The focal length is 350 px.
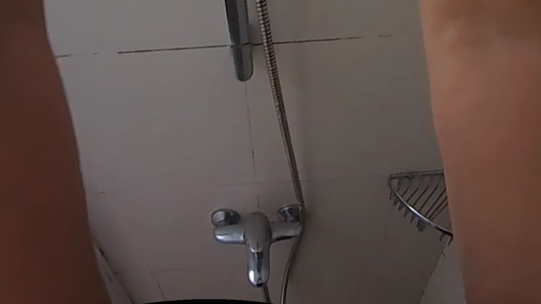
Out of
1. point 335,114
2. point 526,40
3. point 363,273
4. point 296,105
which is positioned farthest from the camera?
point 363,273

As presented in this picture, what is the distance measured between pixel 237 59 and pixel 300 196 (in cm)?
31.6

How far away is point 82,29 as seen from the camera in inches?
19.13

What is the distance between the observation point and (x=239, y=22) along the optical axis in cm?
47.1

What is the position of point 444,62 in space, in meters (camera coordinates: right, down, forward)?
(0.097, -0.050, 0.194)

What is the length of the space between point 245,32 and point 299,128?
0.21 metres

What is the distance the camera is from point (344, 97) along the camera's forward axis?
67.6 centimetres

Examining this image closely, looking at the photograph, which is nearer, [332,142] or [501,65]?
[501,65]

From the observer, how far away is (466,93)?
0.601 ft

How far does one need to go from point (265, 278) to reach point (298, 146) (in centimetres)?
26.5

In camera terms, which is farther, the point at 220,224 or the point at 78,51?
the point at 220,224

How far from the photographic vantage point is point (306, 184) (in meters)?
0.71

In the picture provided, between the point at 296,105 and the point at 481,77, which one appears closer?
the point at 481,77

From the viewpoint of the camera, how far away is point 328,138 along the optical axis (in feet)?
2.31

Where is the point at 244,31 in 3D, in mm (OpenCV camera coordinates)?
(-35, -166, 479)

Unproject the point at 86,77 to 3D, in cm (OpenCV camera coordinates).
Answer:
(-27.5, -11.2, 52.0)

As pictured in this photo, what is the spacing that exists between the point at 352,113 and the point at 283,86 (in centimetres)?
19.9

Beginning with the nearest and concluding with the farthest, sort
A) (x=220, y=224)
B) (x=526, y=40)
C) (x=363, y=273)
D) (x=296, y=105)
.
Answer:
(x=526, y=40) < (x=296, y=105) < (x=220, y=224) < (x=363, y=273)

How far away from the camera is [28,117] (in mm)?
172

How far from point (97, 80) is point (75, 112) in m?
0.06

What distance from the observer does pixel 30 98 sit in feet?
0.56

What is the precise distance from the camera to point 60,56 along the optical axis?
0.48 m

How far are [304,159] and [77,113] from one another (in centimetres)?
40.0
